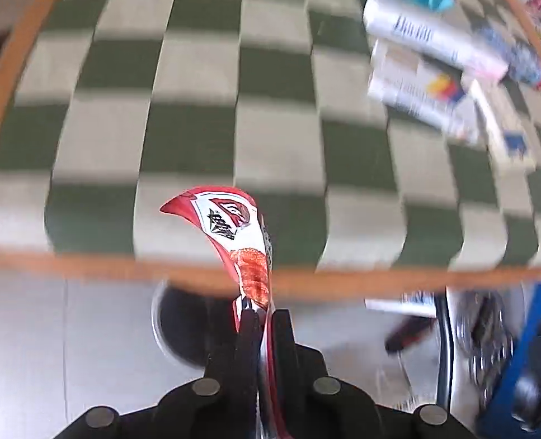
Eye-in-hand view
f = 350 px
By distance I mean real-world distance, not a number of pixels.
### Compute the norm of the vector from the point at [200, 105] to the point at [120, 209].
approximately 11.6 centimetres

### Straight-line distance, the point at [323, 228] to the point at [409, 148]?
approximately 13.5 centimetres

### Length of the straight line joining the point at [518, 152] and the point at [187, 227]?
approximately 40.4 centimetres

